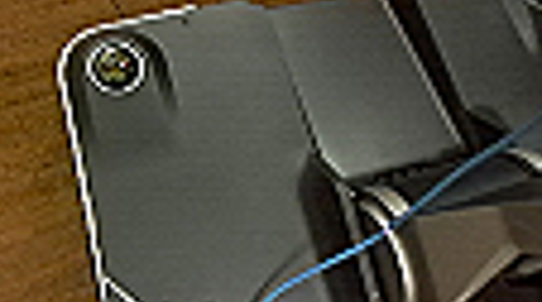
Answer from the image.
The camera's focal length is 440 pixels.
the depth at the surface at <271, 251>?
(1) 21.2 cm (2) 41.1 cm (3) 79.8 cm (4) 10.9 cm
(2) 41.1 cm
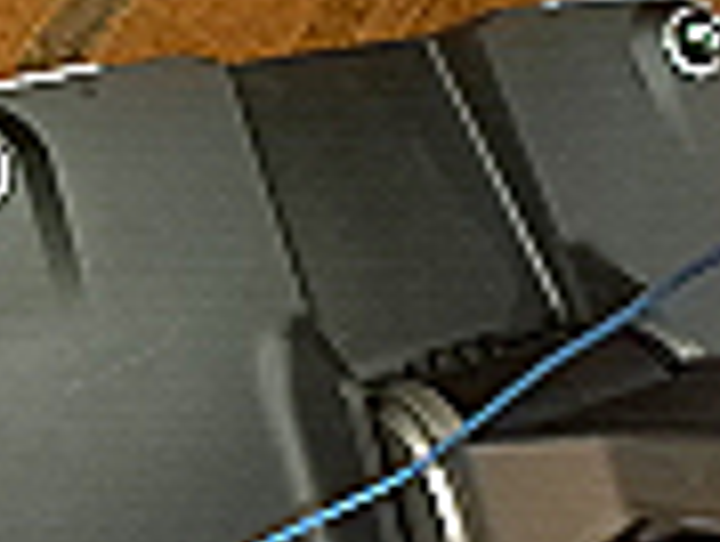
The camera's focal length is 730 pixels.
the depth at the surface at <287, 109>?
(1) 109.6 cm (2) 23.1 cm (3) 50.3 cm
(3) 50.3 cm
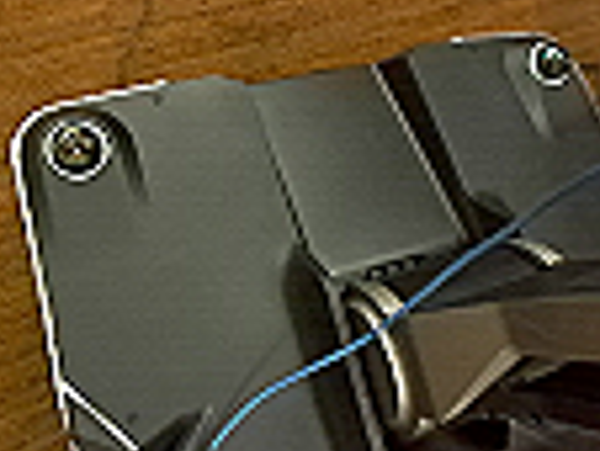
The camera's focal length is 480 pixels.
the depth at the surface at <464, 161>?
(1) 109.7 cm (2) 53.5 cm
(2) 53.5 cm
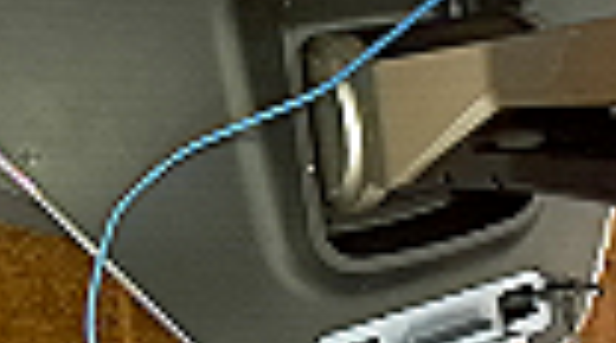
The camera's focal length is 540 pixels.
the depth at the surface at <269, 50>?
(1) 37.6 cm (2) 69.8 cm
(1) 37.6 cm
